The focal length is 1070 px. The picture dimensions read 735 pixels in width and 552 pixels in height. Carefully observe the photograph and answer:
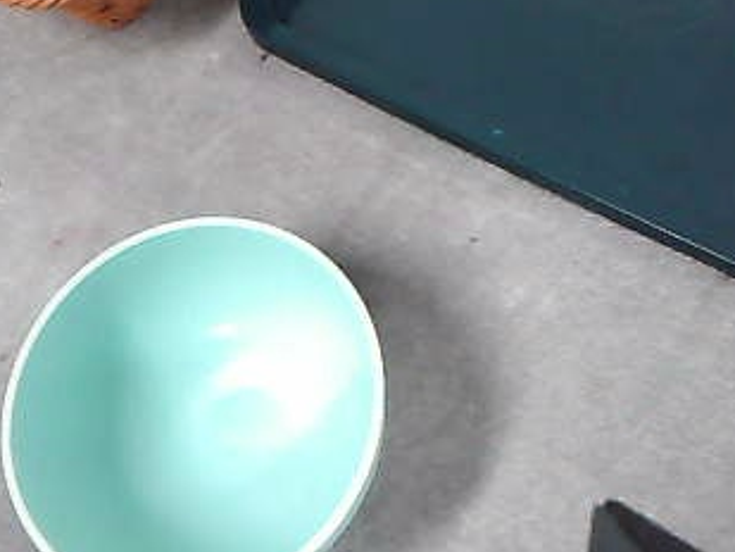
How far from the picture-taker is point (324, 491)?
0.333 m

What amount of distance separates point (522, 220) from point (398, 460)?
0.305 feet

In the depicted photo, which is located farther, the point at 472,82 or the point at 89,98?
the point at 89,98

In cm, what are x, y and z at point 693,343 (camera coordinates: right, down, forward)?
(10.0, 2.1, 34.5)

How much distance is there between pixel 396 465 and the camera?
349 mm

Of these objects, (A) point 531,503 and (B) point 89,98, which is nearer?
(A) point 531,503

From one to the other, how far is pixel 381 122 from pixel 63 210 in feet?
0.429

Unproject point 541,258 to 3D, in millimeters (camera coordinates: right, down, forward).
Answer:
(58, -6, 367)

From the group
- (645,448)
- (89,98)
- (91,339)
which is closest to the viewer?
(645,448)

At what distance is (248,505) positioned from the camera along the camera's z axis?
0.351m

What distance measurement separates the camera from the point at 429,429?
0.352 metres

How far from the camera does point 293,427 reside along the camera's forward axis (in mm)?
361

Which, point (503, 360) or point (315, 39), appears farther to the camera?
point (315, 39)

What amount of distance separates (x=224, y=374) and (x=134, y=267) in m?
0.052

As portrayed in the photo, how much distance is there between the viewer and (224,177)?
40.8 centimetres

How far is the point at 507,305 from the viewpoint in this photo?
363mm

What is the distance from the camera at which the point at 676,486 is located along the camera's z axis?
12.94 inches

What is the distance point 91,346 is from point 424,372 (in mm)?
113

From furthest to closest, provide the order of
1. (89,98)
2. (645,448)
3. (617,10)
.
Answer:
(89,98) → (617,10) → (645,448)

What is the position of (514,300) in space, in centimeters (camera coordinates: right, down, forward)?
(4.9, 0.8, 36.3)

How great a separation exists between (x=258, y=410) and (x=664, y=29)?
19.4 cm

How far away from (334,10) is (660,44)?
12.2 centimetres

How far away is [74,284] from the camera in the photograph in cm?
34.6
